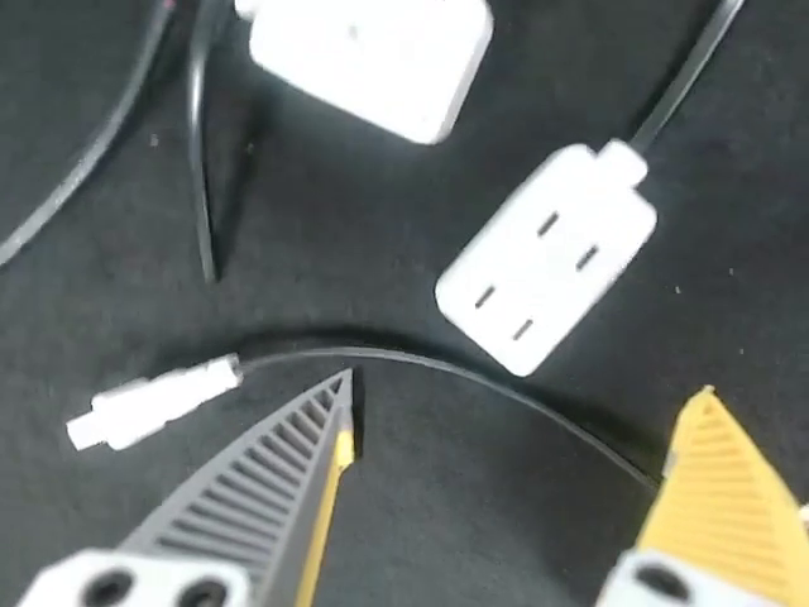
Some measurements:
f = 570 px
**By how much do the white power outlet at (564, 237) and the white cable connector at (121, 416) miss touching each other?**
6.1 cm.

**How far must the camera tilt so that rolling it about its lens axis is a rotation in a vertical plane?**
71°.

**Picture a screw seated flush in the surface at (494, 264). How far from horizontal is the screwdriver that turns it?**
78°.

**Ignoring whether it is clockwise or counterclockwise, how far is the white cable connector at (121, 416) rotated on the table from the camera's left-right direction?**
26°.

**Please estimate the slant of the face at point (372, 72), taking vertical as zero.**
87°.

